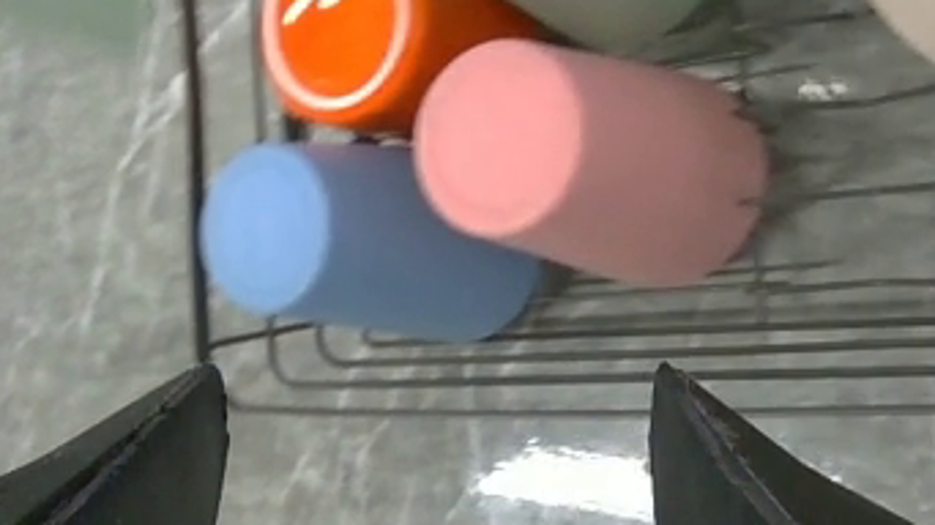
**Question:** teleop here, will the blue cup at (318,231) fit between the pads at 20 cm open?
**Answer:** yes

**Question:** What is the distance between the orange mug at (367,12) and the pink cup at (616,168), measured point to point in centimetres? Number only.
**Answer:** 13.3

